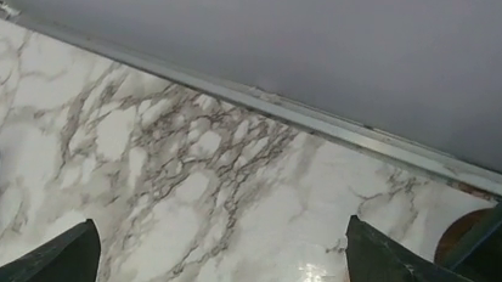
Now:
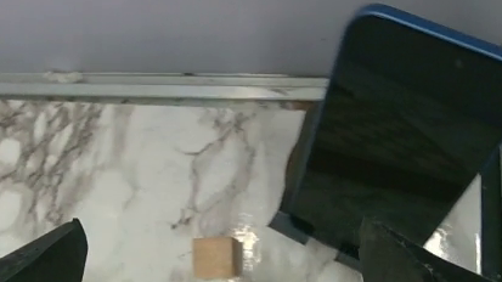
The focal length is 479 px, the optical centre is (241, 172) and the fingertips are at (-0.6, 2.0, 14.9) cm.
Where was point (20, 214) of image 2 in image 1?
[203, 194]
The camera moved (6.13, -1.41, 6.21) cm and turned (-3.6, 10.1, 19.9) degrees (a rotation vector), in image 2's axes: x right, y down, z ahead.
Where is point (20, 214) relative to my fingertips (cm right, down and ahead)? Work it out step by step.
In image 1: (203, 194)
Lens distortion: small
Without the rotation = (203, 194) rotated by (3.6, -10.1, -19.9) degrees = (123, 191)
Parallax in x = 123 - 20 = 103 px
Pixels from centre = 123 - 241 = -118 px
Depth = (focal length · move right - pixels from centre · move ahead) / parallax = (479 · 6.13 - (-118) · 6.21) / 103 = (2936.27 - (-732.78)) / 103 = 3669.05 / 103 = 35.6 cm
Right of the camera ≈ -16.6 cm
Down from the camera ≈ 3.1 cm
From the fingertips = (right, down, depth) - fingertips = (-16.6, 3.1, 35.6) - (-0.6, 2.0, 14.9) = (-16.0, 1.1, 20.7) cm
Would closing now pinch that exact spot? no
